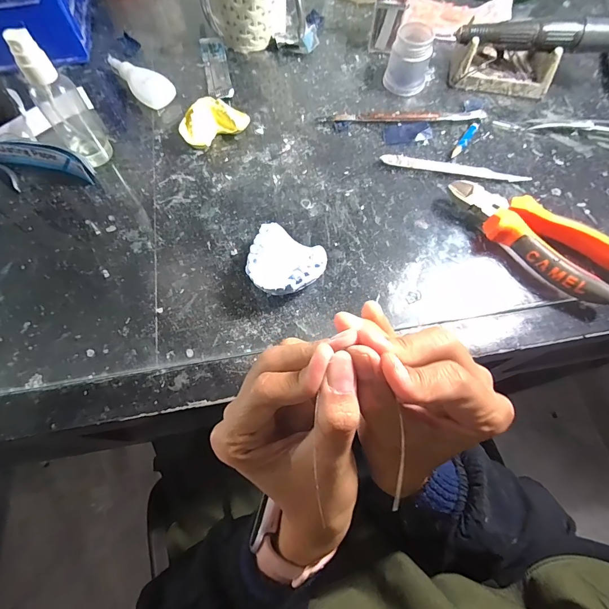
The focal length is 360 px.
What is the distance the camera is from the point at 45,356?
0.27 m

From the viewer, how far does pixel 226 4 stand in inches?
14.46

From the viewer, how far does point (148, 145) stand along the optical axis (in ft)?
1.17

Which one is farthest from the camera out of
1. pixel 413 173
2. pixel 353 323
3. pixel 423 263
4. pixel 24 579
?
pixel 24 579

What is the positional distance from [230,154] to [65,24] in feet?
0.72

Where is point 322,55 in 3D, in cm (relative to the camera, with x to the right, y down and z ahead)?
(2.1, -28.4, 40.7)

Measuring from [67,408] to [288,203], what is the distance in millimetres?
239

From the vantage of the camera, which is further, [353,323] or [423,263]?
[423,263]

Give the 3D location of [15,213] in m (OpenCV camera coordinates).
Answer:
(-0.257, -0.081, 0.318)

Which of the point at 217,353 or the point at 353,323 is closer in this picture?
the point at 353,323

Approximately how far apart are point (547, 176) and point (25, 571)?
4.182 feet

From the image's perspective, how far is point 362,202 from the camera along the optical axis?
329 mm

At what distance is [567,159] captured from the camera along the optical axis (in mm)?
349

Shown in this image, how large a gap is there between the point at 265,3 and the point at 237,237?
0.854ft

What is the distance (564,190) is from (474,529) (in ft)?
0.99

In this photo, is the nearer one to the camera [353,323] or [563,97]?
[353,323]

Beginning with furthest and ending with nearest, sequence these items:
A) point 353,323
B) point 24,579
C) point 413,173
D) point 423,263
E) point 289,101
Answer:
point 24,579, point 289,101, point 413,173, point 423,263, point 353,323

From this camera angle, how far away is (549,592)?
0.22 m

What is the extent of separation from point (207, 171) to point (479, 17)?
1.306 feet

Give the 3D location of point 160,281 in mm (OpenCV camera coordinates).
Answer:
(-119, -19, 297)

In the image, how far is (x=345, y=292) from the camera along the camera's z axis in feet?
0.97

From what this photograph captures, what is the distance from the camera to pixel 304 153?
0.35 meters

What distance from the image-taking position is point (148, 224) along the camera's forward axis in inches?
12.48
